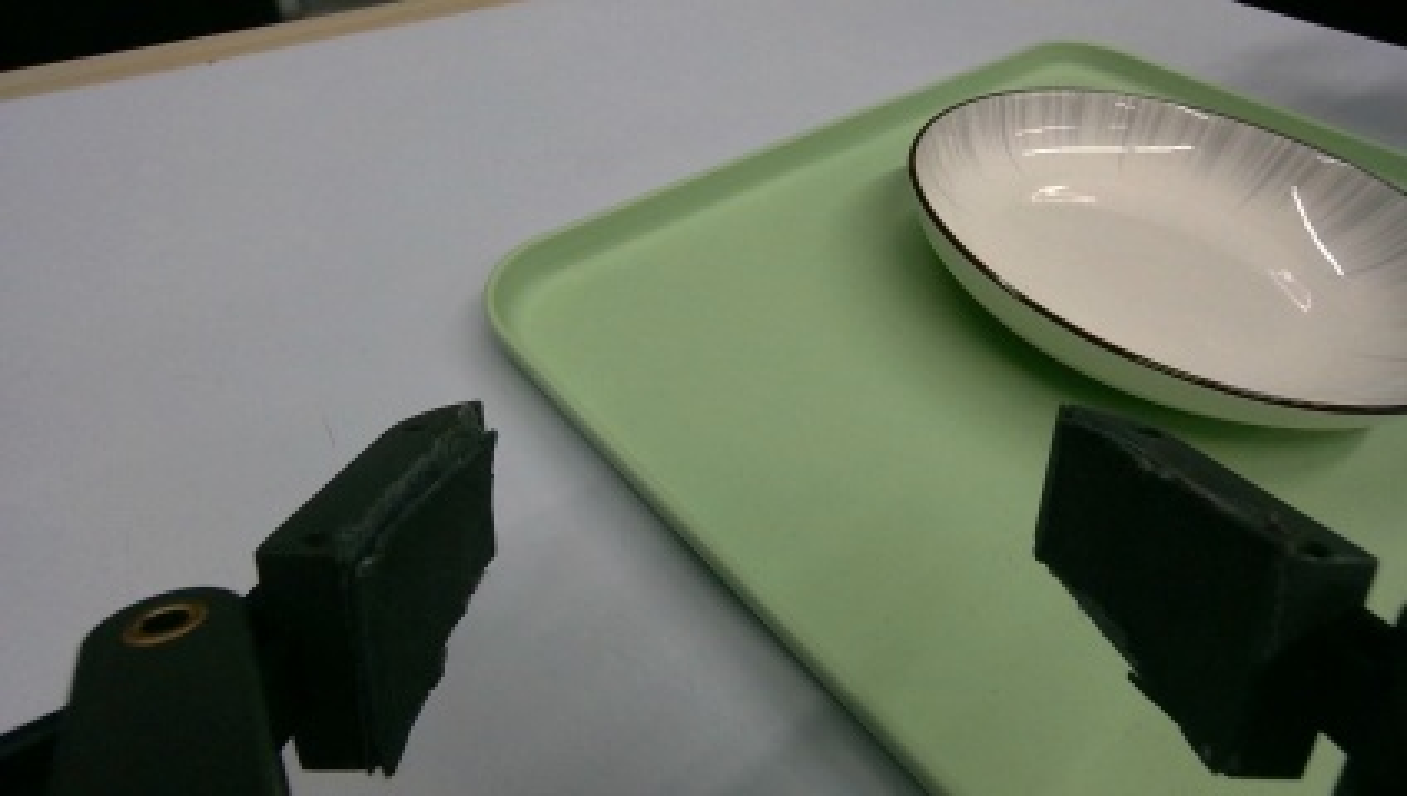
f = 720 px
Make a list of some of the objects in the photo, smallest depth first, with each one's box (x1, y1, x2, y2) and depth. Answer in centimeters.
1. green tray: [488, 43, 1407, 796], 23.0 cm
2. white ceramic bowl: [909, 90, 1407, 428], 27.8 cm

